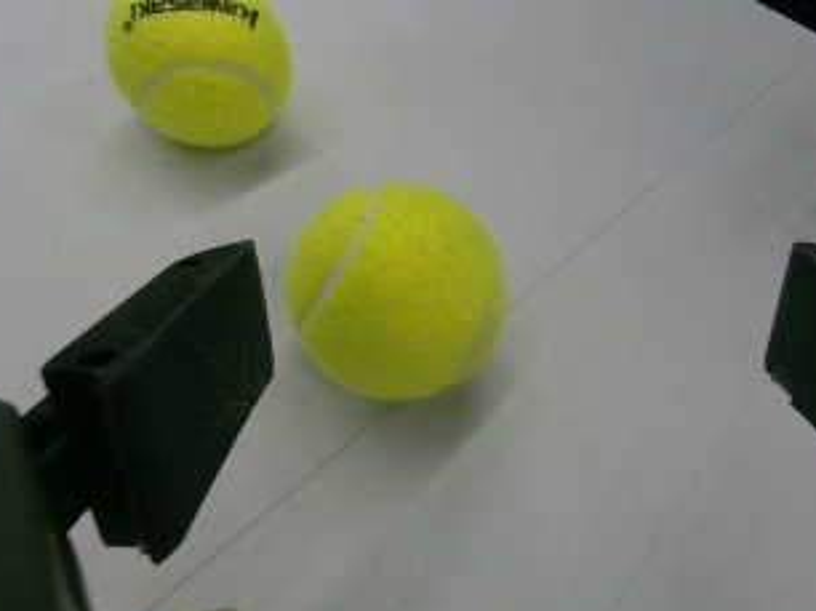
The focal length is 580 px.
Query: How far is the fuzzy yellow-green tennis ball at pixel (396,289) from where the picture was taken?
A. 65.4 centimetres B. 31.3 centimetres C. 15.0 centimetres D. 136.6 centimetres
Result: C.
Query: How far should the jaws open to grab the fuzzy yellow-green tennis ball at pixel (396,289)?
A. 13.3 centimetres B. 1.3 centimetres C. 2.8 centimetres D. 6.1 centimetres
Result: D.
